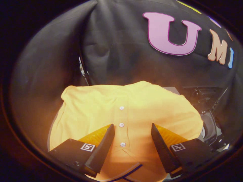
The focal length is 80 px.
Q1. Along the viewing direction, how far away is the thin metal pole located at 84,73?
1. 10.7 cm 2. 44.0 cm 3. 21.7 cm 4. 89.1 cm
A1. 2. 44.0 cm

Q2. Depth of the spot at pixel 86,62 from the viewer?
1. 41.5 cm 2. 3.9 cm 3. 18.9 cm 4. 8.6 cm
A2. 1. 41.5 cm

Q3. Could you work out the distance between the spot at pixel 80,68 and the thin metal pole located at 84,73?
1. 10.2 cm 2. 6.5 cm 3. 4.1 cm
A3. 3. 4.1 cm

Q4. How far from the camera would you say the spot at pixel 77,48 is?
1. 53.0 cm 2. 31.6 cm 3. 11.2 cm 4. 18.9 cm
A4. 2. 31.6 cm

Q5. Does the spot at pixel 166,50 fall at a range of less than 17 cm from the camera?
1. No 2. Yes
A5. 1. No

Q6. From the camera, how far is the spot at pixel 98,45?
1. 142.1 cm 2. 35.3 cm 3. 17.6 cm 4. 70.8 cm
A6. 2. 35.3 cm

